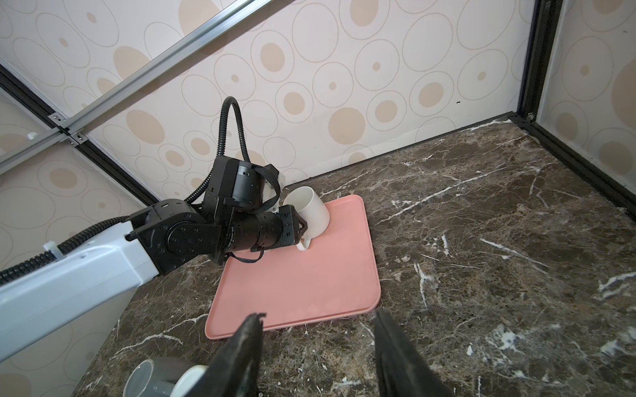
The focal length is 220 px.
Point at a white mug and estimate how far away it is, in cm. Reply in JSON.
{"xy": [310, 207], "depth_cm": 48.5}
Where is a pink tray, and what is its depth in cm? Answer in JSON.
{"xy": [319, 284], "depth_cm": 43.8}
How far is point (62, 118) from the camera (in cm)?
64.3
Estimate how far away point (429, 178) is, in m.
0.507
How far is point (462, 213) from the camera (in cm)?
41.7
